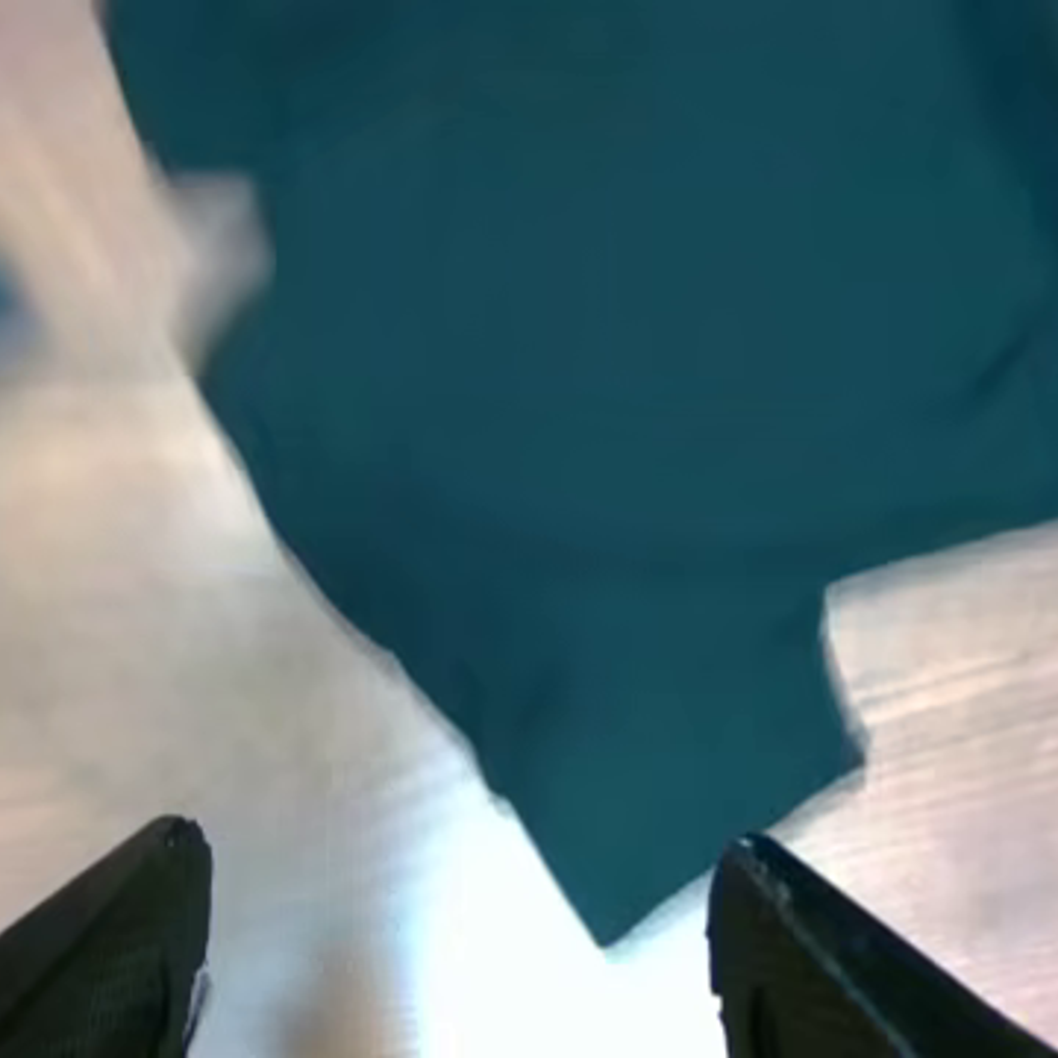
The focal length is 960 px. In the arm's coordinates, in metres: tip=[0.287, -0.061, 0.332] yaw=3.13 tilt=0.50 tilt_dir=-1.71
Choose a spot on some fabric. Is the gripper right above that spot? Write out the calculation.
Fabric: pixel (747, 307)
Going straight down, the gripper lands at: (412, 633)
Offset right in the picture ≈ 0.151 m
Offset up in the picture ≈ 0.150 m
Picture right, in the arm's axes = (cos(yaw), sin(yaw)) = (cos(3.13), sin(3.13)) = (-1.000, 0.012)
Picture up, in the arm's axes = (-sin(yaw), cos(yaw)) = (-0.012, -1.000)
Move = offset right × picture right + offset up × picture up = 0.151 × (-1.000, 0.012) + 0.150 × (-0.012, -1.000) = (-0.153, -0.148) m
Goal = tip + move = (0.287, -0.061) + (-0.153, -0.148) = (0.134, -0.209) m
Length of the move = √((-0.153)² + (-0.148)²) = 0.213 m
Lined up (within 0.02 m)? 0.213 ≥ 0.02, so no
